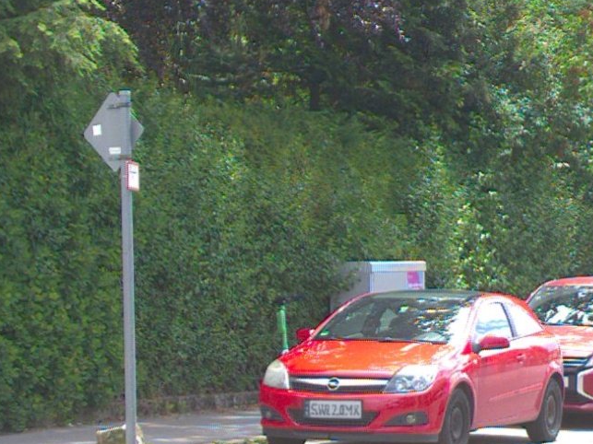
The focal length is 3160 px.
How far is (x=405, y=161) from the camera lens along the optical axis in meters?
38.2

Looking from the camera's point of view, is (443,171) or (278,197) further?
(443,171)

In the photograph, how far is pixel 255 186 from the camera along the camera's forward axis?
1293 inches

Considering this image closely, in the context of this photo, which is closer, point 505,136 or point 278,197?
point 278,197

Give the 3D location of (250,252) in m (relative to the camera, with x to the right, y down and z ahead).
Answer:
(-0.48, 0.31, 32.39)

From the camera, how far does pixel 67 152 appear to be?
28994 mm

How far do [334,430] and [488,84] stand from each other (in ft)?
48.8

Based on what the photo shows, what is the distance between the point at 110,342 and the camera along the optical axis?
96.8 feet

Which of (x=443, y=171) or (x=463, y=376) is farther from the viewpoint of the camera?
(x=443, y=171)

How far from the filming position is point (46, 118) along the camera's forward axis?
29.1 metres

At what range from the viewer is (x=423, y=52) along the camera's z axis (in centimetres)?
3992

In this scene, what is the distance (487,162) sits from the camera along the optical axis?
4047 centimetres

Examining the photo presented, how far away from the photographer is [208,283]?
31941mm

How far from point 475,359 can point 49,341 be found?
4.05 metres

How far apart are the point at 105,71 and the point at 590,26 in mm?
19130

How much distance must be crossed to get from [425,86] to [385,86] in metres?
0.56

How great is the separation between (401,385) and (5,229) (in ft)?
13.0

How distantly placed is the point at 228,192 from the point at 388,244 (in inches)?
148

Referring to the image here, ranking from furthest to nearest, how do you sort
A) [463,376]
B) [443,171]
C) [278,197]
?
[443,171], [278,197], [463,376]

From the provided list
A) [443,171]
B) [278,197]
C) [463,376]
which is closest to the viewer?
[463,376]

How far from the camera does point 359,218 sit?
35483mm

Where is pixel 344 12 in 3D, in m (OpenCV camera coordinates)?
(0.61, -2.63, 40.06)

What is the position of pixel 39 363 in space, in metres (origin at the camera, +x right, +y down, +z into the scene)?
(-2.28, 1.25, 28.16)
